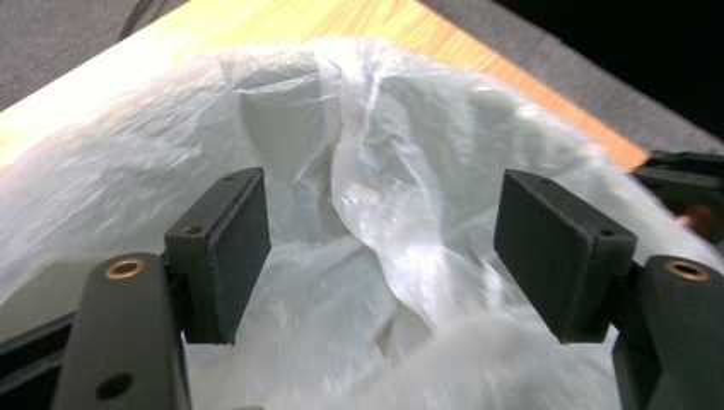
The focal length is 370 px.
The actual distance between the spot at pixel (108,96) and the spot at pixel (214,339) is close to 33.7 centimetres.
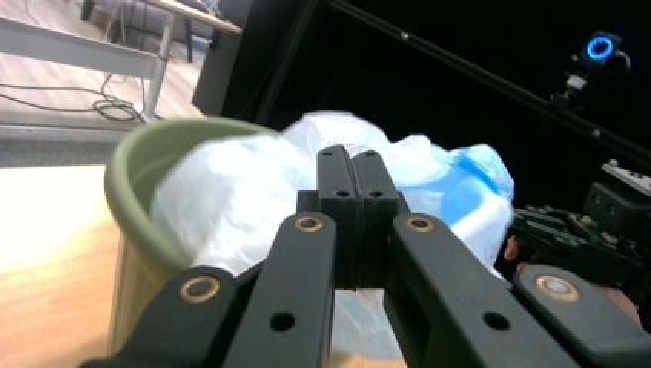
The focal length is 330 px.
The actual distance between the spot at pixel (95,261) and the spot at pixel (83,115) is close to 178.9 centimetres.
